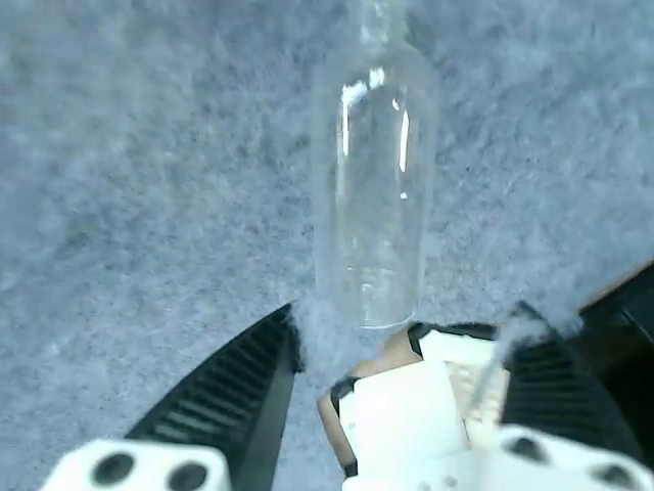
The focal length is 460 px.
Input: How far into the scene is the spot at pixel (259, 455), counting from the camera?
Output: roughly 9.0 cm
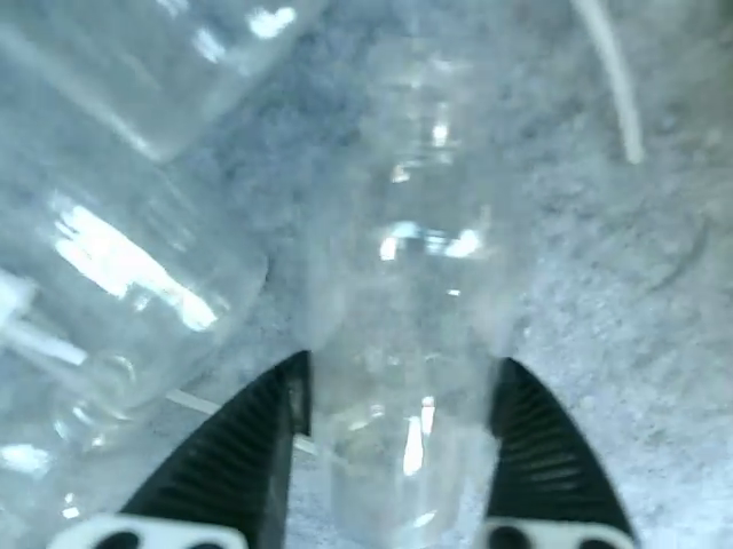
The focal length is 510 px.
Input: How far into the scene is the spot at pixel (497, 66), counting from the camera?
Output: roughly 9.7 cm
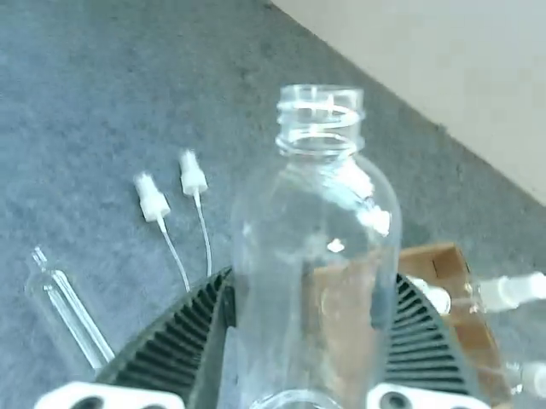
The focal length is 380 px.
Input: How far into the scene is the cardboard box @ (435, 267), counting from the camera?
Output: roughly 40.1 cm
